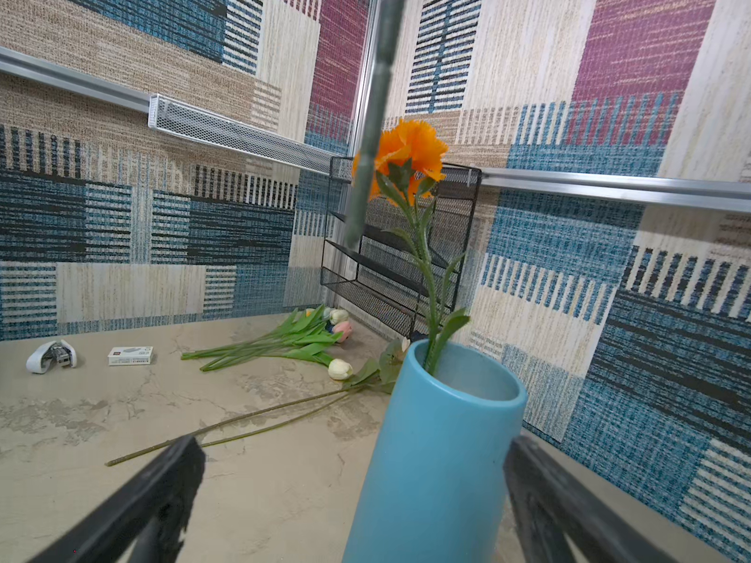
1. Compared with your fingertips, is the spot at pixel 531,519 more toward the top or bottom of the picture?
Bottom.
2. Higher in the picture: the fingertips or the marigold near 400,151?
The marigold near 400,151.
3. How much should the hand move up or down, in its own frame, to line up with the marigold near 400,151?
Up 59 mm.
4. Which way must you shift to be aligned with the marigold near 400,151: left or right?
Right.
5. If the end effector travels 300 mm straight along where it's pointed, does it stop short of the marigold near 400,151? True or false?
False.
